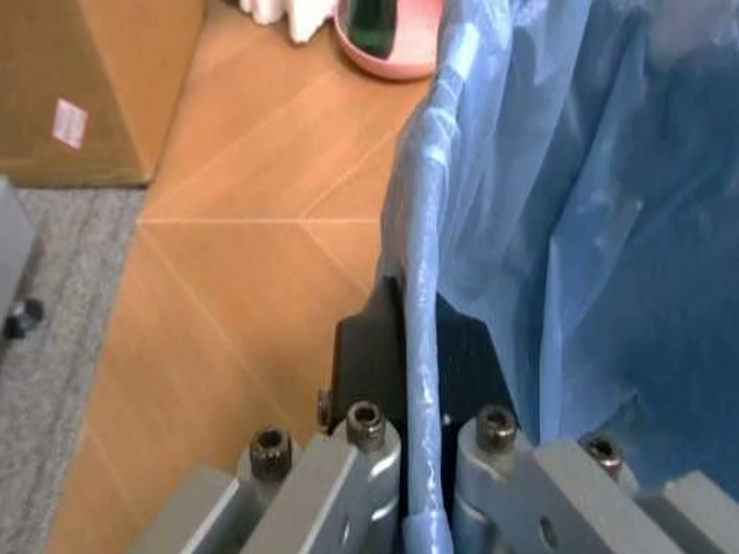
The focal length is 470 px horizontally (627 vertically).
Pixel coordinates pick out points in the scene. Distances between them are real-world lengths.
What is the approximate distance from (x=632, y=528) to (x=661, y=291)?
7.76 inches

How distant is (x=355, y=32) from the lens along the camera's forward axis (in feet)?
2.289

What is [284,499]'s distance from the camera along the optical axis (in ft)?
0.243

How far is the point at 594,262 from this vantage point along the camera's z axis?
0.233m

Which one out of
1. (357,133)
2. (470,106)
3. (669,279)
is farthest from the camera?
(357,133)

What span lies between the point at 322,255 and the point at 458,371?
45.3 cm

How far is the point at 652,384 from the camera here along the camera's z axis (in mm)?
253

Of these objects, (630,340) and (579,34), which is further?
(630,340)

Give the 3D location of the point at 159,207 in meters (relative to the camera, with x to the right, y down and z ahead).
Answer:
(-0.259, -0.064, 0.578)

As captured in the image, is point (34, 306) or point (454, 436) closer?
point (454, 436)

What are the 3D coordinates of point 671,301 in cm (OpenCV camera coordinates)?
(14.7, 0.9, 22.9)

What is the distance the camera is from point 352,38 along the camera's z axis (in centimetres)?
70.4

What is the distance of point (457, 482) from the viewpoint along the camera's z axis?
0.092 meters

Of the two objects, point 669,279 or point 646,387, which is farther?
point 646,387

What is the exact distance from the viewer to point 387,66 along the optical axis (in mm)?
688

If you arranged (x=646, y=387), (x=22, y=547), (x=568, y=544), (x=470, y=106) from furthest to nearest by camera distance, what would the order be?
1. (x=22, y=547)
2. (x=646, y=387)
3. (x=470, y=106)
4. (x=568, y=544)

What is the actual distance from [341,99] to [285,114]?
81mm

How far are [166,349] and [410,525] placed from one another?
17.88 inches

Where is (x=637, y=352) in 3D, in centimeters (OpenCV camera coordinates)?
(14.3, 3.0, 25.0)

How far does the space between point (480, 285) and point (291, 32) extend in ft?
1.990

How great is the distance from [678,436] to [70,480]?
1.560 ft

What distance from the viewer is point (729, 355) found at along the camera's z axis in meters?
0.220

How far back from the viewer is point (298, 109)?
67.0 centimetres
